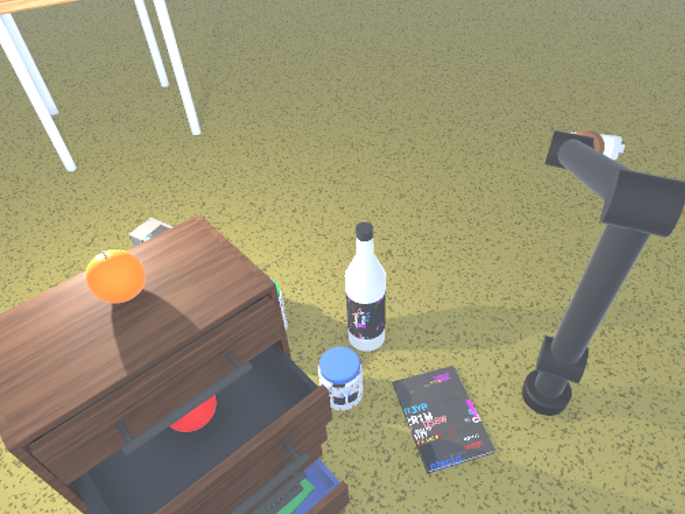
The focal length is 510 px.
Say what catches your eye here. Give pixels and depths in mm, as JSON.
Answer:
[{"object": "book", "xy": [442, 419], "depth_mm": 916}, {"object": "bottle", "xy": [366, 293], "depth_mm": 921}, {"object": "jar", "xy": [341, 376], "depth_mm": 883}]

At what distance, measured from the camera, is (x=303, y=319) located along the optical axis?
1113 millimetres

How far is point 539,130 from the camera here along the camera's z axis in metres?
1.615

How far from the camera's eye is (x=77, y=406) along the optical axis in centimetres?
49.6

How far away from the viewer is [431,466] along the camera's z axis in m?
0.854

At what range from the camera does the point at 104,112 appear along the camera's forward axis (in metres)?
1.803

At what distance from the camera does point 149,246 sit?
2.150 feet

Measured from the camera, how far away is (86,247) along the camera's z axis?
131.3cm

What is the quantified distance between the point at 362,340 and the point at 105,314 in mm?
546

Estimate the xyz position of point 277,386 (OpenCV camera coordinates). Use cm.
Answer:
(-8.7, 17.6, 69.1)

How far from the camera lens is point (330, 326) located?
1.096m

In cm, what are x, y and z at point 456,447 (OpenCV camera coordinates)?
(19.9, 33.5, 87.6)
